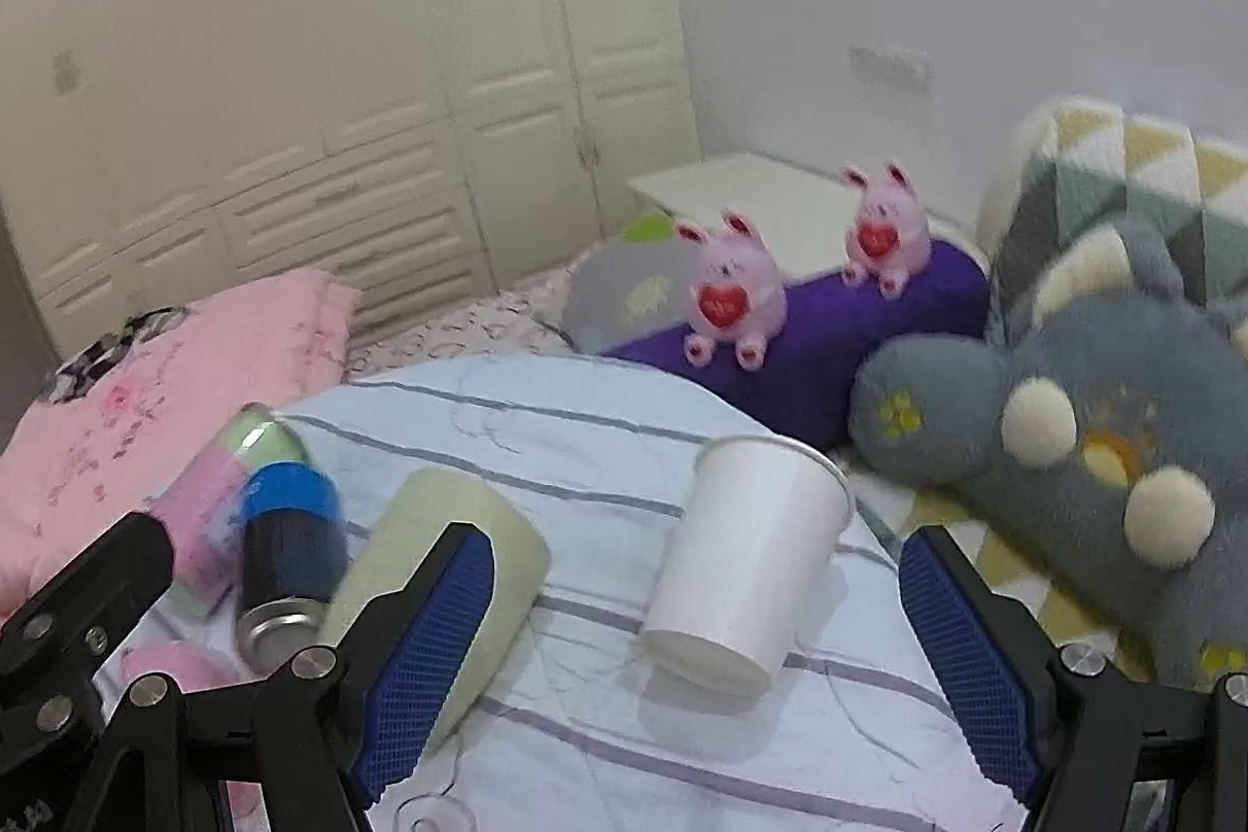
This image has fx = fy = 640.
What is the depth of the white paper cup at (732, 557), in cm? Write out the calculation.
Real size ≈ 5.6 cm
Endpoints: (672, 536), (812, 585)
Size in pixels = sqrt((812 - 672)^2 + (585 - 536)^2) = 148 px
Distance from the camera = focal length * real size / size in pixels = 640 * 5.6 / 148 = 24.2 cm
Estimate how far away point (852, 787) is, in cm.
18.6
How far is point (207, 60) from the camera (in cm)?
124.9
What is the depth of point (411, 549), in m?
0.224
